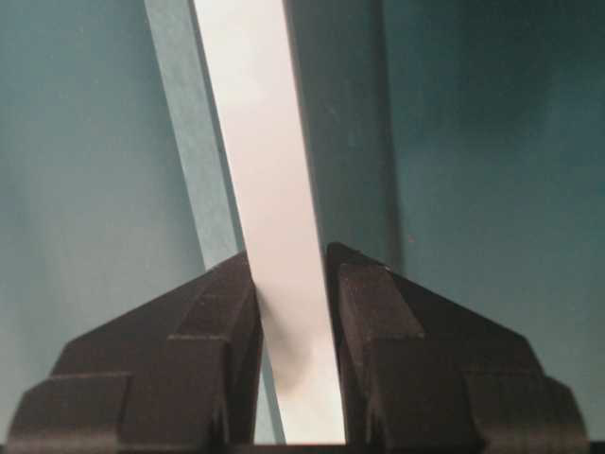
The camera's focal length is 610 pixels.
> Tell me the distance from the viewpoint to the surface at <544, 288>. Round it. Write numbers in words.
Eight inches.
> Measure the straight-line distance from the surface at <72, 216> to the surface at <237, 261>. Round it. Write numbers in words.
Three inches.
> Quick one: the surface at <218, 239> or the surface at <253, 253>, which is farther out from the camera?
The surface at <218, 239>.
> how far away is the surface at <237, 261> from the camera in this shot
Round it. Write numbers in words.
Five inches.
